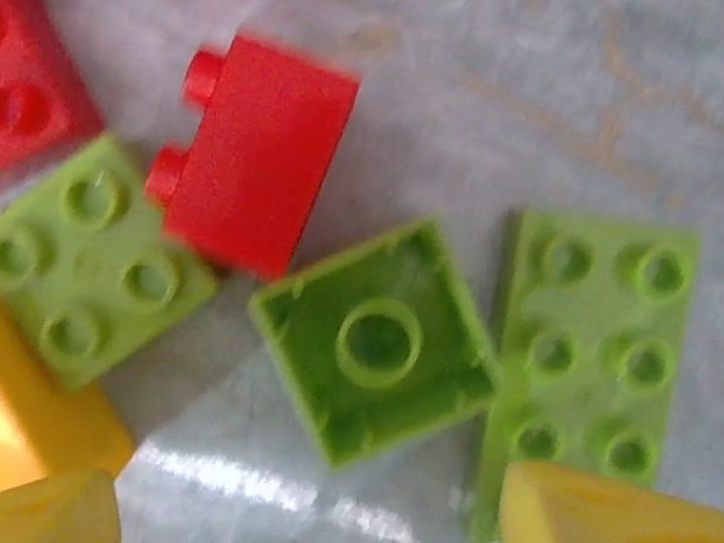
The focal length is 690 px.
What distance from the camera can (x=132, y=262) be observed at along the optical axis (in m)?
0.107

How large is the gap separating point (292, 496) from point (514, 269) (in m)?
0.062

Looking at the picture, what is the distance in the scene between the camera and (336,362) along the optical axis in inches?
4.54

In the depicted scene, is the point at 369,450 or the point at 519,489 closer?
the point at 519,489

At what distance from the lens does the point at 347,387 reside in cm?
11.7

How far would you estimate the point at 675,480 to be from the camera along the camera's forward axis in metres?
0.140

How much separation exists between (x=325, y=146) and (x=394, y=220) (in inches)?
1.43

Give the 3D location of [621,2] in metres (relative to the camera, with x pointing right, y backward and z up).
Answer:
(0.047, -0.127, 0.049)

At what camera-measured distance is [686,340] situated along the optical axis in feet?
0.446

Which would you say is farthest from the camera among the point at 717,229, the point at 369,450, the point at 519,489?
the point at 717,229

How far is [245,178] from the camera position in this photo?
0.318 ft

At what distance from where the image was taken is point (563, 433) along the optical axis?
0.124 meters

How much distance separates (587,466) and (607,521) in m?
0.053

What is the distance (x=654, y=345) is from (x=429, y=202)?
4.6 centimetres

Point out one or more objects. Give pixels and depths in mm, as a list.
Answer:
- red brick (253, 153): 96 mm
- studs-up green brick (594, 343): 125 mm

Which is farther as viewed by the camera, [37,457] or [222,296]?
[222,296]

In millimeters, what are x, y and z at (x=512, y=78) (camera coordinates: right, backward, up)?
(28, -128, 36)

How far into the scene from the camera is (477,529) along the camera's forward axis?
0.433 feet
